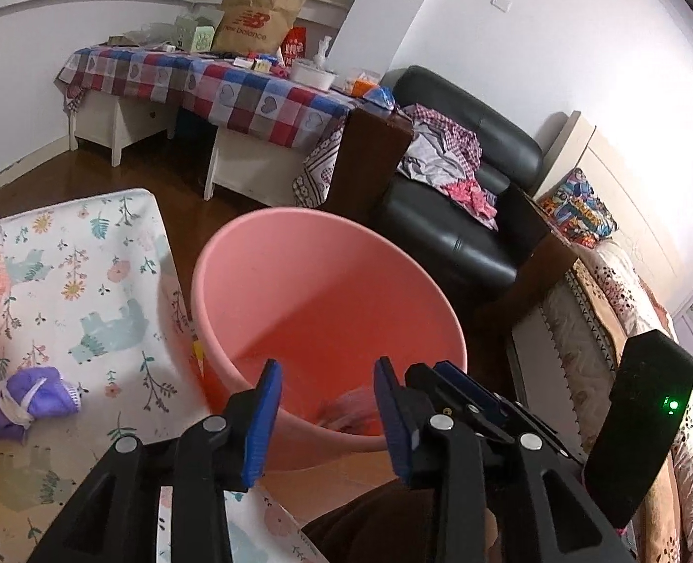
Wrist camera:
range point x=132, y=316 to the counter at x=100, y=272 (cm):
5.7
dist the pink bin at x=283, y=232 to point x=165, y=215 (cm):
89.7
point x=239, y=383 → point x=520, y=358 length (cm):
117.1
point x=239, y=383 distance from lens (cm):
14.0
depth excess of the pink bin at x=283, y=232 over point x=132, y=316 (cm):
10.7
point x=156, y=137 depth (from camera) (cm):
126.8
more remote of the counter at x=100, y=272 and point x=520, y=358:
point x=520, y=358
